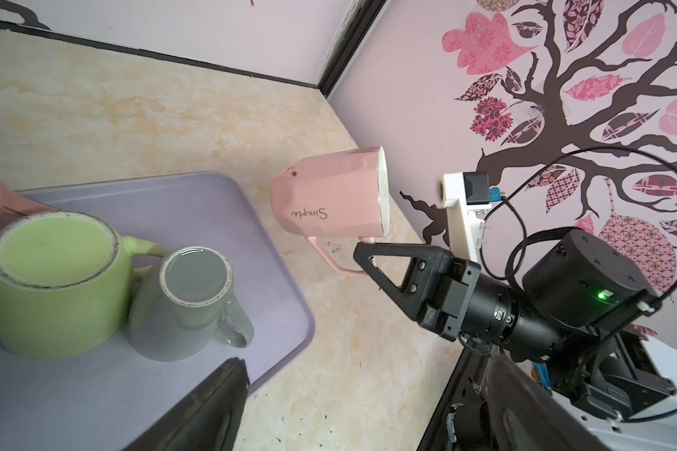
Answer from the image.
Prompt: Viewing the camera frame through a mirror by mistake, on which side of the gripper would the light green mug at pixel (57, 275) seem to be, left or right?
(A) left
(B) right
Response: (B) right

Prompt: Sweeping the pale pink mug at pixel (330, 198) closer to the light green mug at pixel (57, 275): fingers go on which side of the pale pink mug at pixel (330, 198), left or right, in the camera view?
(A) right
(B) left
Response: (A) right

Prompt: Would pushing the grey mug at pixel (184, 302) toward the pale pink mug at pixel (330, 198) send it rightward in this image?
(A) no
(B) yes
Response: (B) yes

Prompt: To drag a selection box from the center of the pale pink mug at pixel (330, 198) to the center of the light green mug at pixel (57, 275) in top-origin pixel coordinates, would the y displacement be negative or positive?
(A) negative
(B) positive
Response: (B) positive

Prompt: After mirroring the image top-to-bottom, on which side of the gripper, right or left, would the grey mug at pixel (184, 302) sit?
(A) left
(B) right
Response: (A) left

